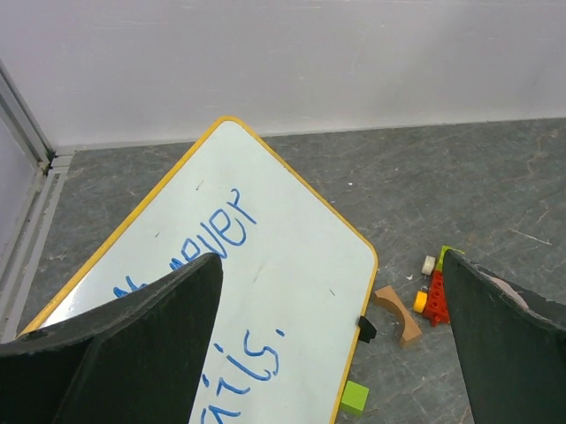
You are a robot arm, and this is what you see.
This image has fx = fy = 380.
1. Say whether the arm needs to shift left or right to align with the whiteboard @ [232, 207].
left
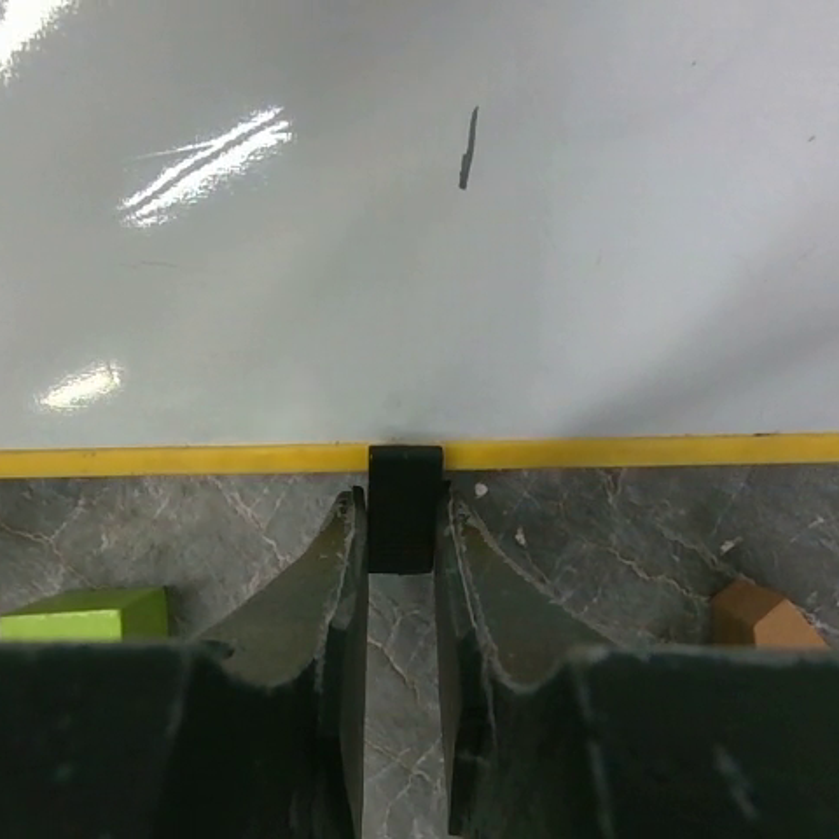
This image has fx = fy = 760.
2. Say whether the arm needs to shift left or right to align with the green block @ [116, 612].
left
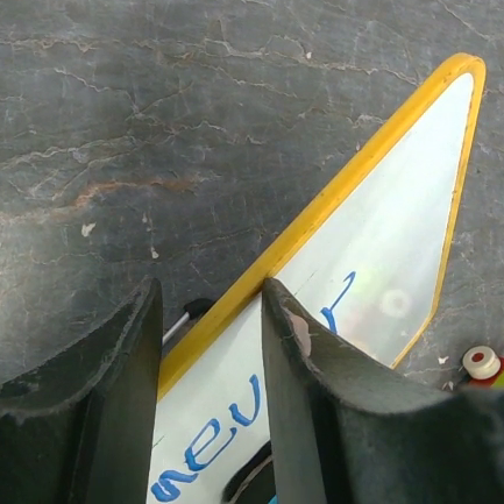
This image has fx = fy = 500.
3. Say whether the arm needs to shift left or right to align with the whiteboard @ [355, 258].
right
